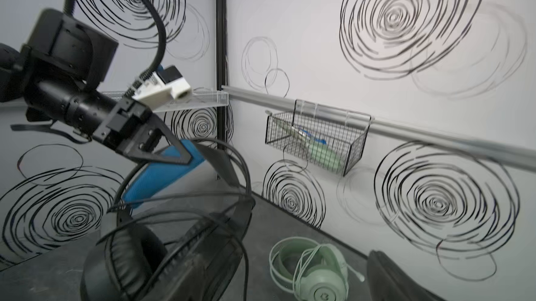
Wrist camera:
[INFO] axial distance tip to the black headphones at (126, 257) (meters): 0.069
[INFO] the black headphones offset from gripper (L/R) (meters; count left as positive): 0.150
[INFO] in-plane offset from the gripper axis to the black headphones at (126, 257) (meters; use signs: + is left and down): 0.150, 0.090
